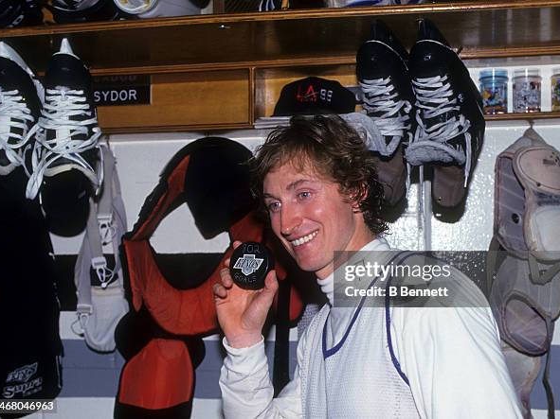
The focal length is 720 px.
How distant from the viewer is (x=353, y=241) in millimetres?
1416

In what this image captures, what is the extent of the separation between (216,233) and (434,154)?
75 cm

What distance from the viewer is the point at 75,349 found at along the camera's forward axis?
2.15 m

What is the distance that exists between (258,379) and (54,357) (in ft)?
2.73

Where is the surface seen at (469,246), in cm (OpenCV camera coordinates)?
(51, 10, 196)

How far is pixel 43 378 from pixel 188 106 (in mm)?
852

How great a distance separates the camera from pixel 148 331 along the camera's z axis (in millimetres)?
1989

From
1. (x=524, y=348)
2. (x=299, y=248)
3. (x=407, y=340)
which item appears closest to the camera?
(x=407, y=340)

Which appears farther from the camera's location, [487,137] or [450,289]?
[487,137]

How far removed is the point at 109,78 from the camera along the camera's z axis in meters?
2.05

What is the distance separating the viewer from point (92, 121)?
166cm

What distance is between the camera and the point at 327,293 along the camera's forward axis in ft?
4.66

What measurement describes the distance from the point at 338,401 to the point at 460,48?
0.99 metres

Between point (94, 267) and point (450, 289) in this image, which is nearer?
point (450, 289)

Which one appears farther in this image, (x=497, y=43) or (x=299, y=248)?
(x=497, y=43)

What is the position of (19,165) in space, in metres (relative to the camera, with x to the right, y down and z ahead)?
(-0.62, -0.10, 1.73)

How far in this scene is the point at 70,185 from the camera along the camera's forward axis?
168 cm

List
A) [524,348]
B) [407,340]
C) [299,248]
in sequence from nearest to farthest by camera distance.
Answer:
[407,340] < [299,248] < [524,348]

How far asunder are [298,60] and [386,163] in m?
0.42

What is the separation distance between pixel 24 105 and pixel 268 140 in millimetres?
591

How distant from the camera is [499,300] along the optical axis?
1.80 m

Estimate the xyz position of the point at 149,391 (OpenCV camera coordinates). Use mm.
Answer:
(-355, 494, 1963)

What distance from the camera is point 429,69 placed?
1516 mm
